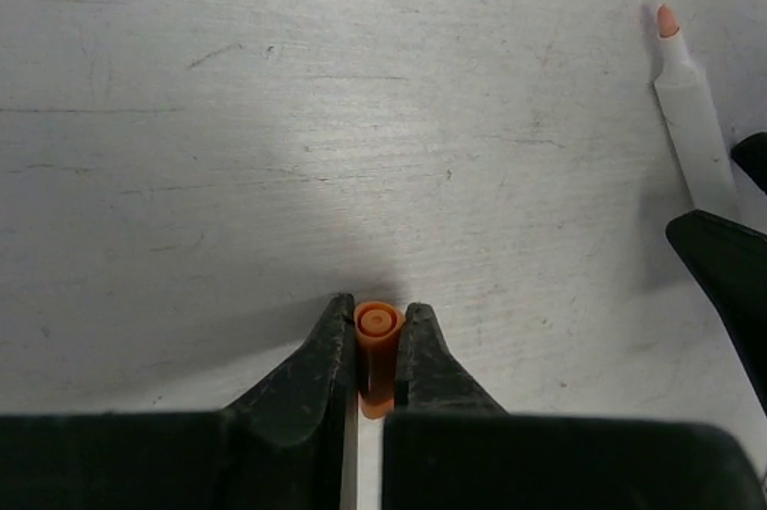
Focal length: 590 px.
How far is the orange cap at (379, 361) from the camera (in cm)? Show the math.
True span ≈ 2.8 cm
Edge pixels: (379, 301), (379, 418)
Span in pixels = 418 - 301 = 117 px
Depth = focal length × true span / span in pixels = 590 × 2.8 / 117 = 14.1 cm
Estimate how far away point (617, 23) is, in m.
0.144
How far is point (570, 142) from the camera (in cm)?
15.6
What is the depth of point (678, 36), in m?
0.152
